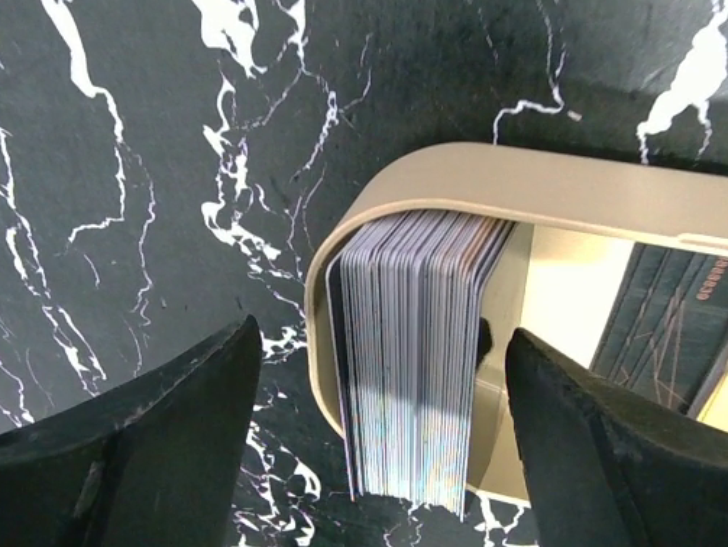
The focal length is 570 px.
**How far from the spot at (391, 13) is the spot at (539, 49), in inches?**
Around 1.5 in.

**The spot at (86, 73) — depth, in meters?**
Around 0.183 m.

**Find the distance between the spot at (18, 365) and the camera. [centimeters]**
Around 29.8 cm.

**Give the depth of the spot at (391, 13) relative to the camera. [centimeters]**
Around 14.4 cm.

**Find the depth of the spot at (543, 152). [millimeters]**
Around 144 mm.

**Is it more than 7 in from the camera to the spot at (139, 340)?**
Yep.

